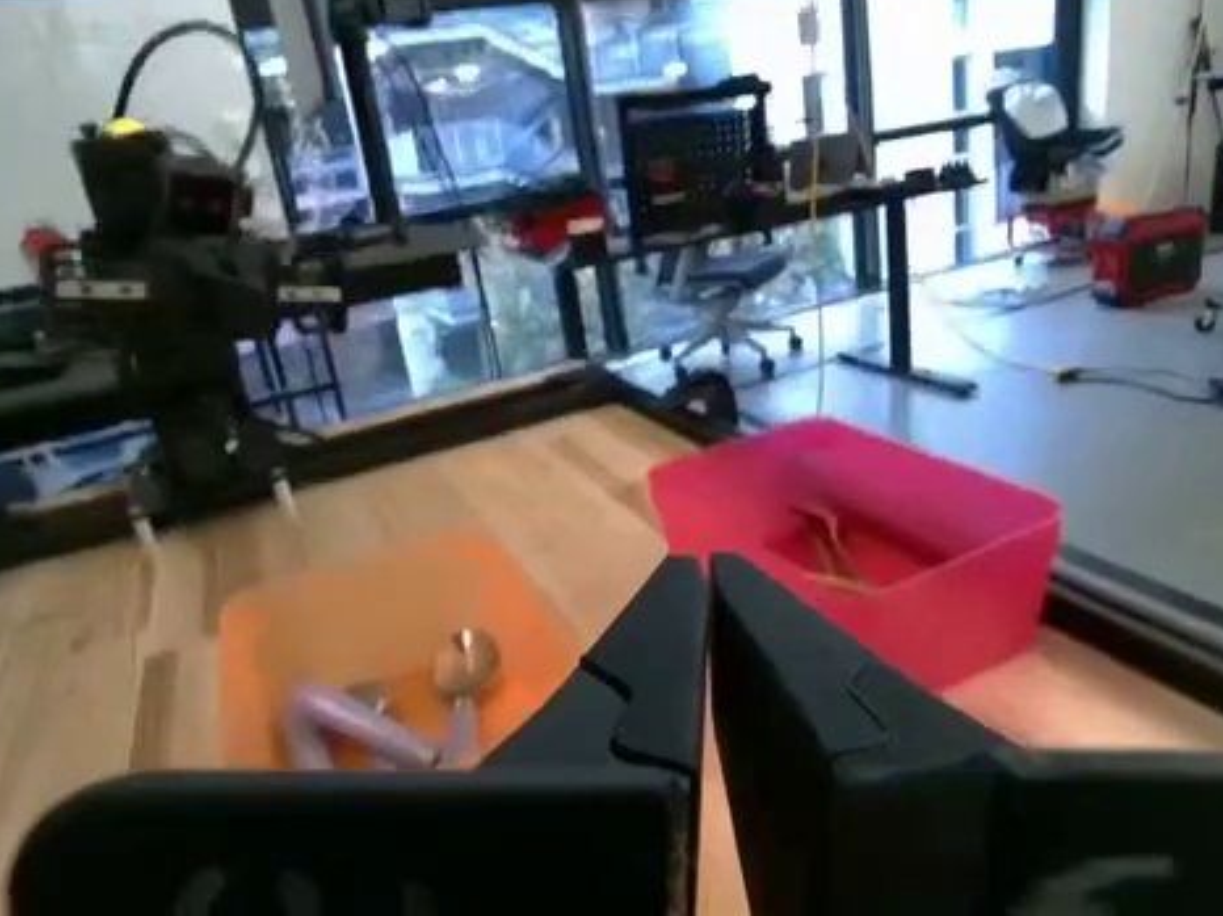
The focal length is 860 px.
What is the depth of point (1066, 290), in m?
4.262
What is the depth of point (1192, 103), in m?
4.626
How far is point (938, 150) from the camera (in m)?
4.625
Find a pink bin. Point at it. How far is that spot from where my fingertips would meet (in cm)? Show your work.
Where the fingertips would meet: at (704, 588), depth ~ 10.9 cm
Pink bin: at (948, 534), depth ~ 43.6 cm
Ahead = object depth - fingertip depth = 43.6 - 10.9 = 32.7 cm
Right of the fingertips ~ 15.7 cm
Down from the fingertips ~ 2.8 cm
Total distance = sqrt(ahead**2 + right**2 + down**2) = sqrt(32.7**2 + 15.7**2 + 2.8**2) = 36.4 cm
